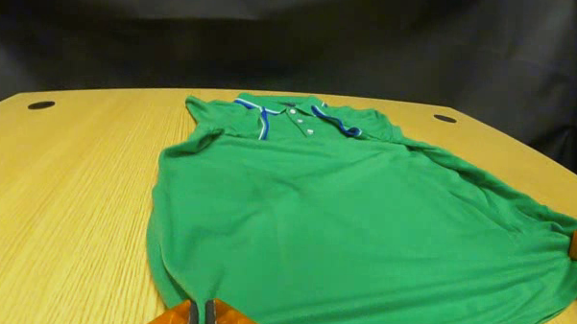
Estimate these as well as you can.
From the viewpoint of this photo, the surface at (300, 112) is 19 in away.
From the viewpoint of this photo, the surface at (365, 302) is 7 in away.
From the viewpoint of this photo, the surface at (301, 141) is 14 in away.
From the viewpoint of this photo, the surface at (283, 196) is 10 in away.
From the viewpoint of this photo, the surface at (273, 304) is 6 in away.
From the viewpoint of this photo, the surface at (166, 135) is 14 in away.
